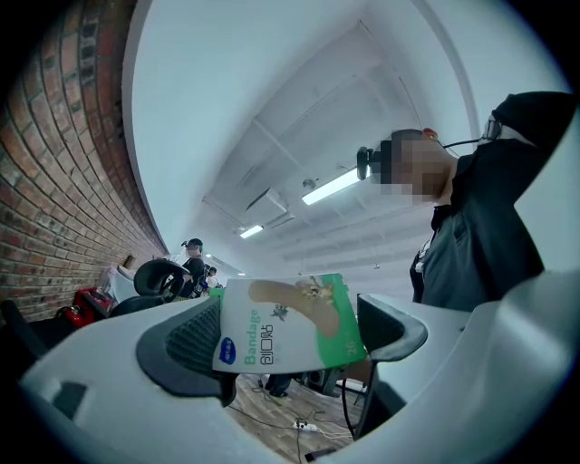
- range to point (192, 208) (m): 2.7
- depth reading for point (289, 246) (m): 4.9
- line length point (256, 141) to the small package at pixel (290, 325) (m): 2.5
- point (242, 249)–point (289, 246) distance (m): 1.7
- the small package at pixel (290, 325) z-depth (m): 0.1
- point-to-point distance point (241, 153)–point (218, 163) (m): 0.4
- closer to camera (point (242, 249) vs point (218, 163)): point (218, 163)
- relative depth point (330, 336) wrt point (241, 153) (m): -2.1
